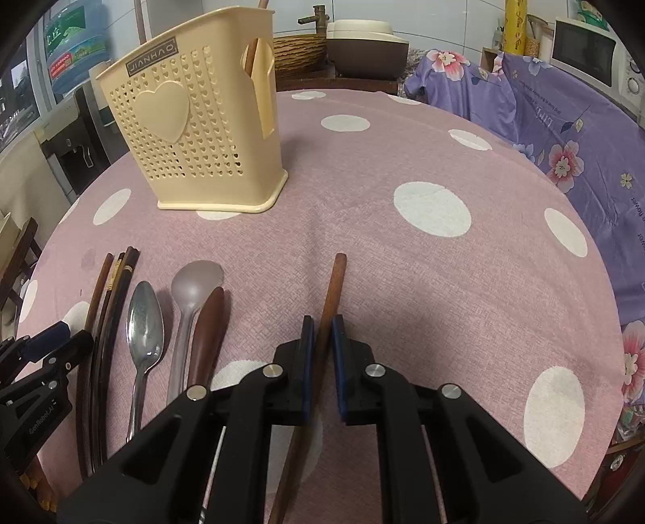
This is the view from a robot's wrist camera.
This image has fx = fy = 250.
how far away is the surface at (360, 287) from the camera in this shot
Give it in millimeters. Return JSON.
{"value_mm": 146}
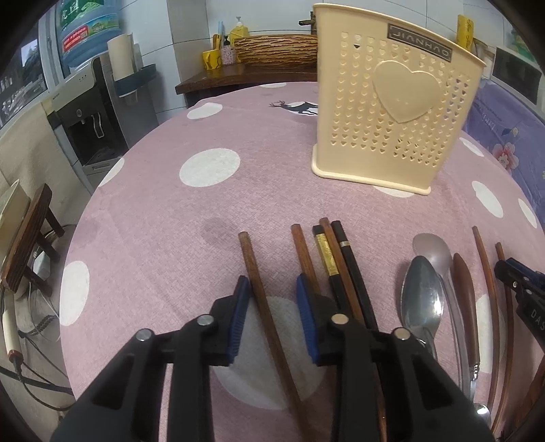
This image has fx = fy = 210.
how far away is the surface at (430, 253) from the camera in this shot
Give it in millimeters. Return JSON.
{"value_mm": 133}
